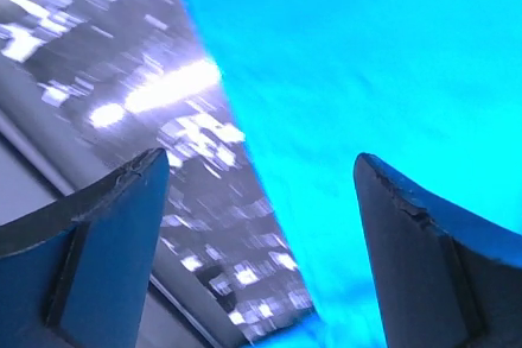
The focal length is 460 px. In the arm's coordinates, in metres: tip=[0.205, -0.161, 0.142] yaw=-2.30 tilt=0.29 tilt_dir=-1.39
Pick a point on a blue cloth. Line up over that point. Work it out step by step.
Blue cloth: pixel (384, 19)
Spot straight below the gripper: (219, 1)
Error right in the image ≈ 0.098 m
Error up in the image ≈ -0.016 m
Image right, in the arm's axes = (cos(yaw), sin(yaw)) = (cos(-2.30), sin(-2.30)) = (-0.666, -0.746)
Image up, in the arm's axes = (-sin(yaw), cos(yaw)) = (0.746, -0.666)
Move = error right * image right + error up * image up = 0.098 * (-0.666, -0.746) + (-0.016) * (0.746, -0.666) = (-0.077, -0.062) m
Target = tip + move = (0.205, -0.161) + (-0.077, -0.062) = (0.128, -0.223) m
Length of the move = sqrt((-0.077)^2 + (-0.062)^2) = 0.099 m
Lined up already (within 0.02 m)? 0.099 >= 0.02, so no
